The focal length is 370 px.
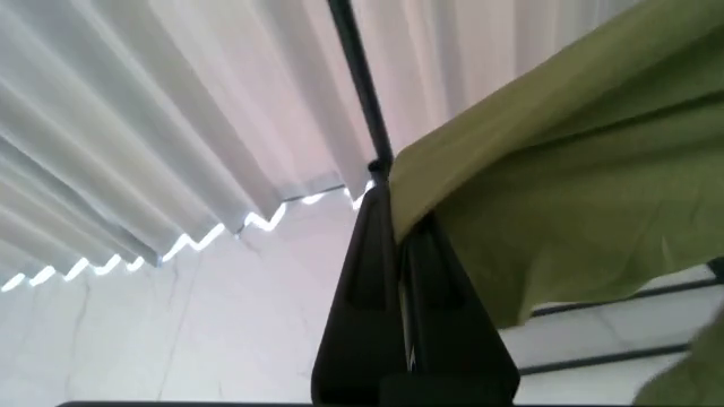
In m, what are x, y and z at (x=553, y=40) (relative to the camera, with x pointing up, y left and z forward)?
(0.496, -0.584, 1.095)

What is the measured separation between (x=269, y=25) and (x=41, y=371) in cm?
154.2

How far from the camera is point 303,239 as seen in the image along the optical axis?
142.9 centimetres

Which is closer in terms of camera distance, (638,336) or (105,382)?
(638,336)

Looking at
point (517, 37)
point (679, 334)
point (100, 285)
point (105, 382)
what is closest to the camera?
point (679, 334)

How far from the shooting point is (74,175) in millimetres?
1245

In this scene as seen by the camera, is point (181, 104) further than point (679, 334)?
Yes

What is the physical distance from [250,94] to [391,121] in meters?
0.48

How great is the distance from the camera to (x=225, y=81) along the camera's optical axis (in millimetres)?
1132

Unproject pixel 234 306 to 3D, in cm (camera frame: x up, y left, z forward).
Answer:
(-36.8, 44.9, 132.0)

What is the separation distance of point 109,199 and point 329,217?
0.82m

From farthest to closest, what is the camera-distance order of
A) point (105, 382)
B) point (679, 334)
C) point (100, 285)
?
1. point (100, 285)
2. point (105, 382)
3. point (679, 334)

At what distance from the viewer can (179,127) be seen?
118.7 cm

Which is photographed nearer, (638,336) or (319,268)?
(638,336)

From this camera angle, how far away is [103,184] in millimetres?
1304

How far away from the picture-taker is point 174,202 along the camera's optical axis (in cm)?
142.0

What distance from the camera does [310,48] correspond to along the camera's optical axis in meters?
1.06

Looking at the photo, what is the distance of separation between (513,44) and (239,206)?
3.749 ft

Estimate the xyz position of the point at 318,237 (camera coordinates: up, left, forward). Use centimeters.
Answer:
(-12.7, 15.7, 141.2)

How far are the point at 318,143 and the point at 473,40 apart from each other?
1.995ft

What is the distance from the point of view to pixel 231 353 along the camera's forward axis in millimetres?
1206

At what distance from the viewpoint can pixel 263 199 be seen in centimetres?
148.9

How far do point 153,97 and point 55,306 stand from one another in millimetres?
1158
